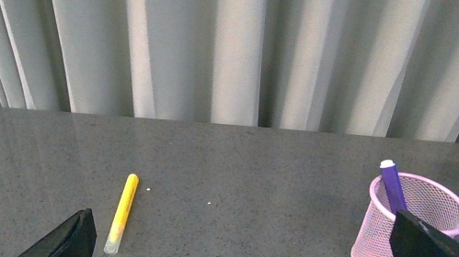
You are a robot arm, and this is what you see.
the purple pen approach depth from fingertips - 22.8 centimeters.
the purple pen left/right from fingers - 18.0 centimeters right.
approach-axis distance from the fingertips to the yellow marker - 26.5 centimeters.
